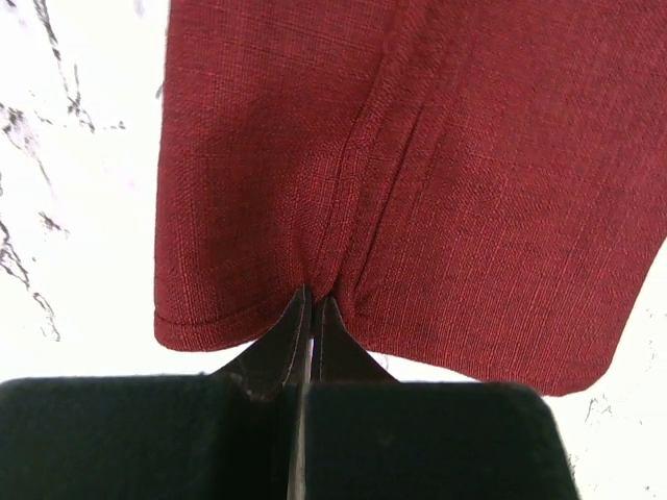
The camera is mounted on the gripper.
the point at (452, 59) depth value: 126 millimetres
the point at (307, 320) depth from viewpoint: 118 millimetres
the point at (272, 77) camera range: 119 millimetres
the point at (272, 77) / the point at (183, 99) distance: 26 millimetres
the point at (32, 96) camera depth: 126 millimetres
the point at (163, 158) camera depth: 124 millimetres
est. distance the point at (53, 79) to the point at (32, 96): 9 millimetres
